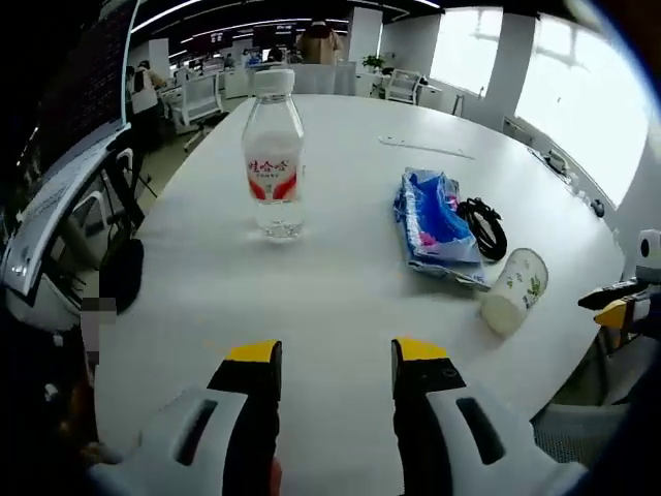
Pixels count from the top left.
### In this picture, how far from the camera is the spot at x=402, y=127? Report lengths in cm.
56.5cm

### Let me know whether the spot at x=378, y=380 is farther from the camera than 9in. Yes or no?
no

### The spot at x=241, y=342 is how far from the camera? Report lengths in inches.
6.4in

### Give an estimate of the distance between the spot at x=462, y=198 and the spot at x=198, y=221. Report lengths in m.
0.424m

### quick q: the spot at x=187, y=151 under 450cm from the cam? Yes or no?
yes

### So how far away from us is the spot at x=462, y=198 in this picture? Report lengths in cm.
33.9cm

